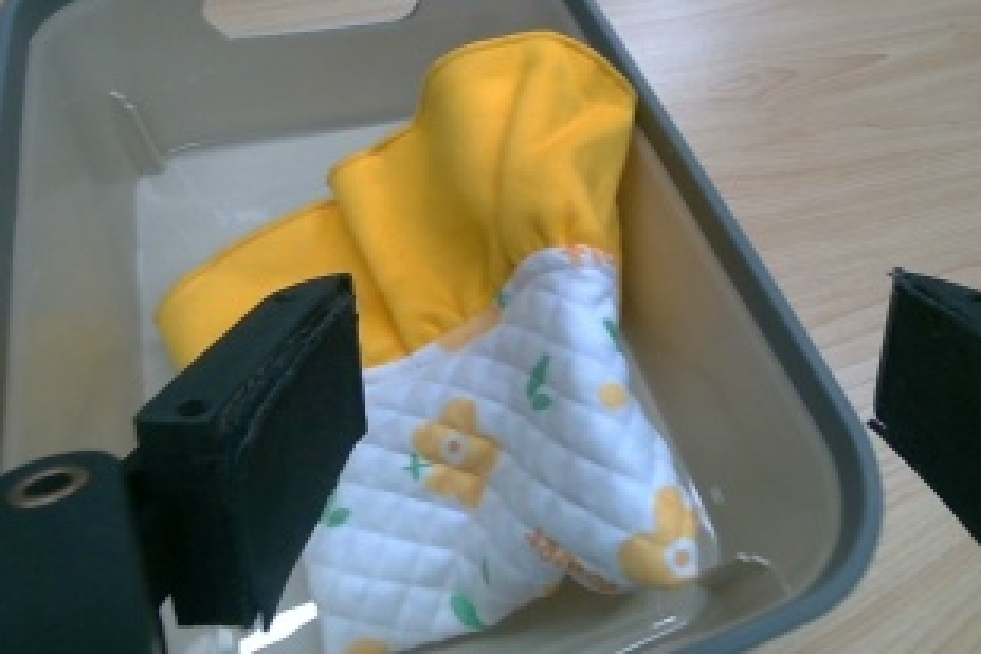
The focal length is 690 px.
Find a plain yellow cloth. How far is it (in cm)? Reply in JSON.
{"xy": [487, 185], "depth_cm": 20.2}
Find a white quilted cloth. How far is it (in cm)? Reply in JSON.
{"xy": [509, 490], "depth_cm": 18.4}
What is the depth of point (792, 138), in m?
0.366
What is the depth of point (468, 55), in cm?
21.2
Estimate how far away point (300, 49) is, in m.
0.285
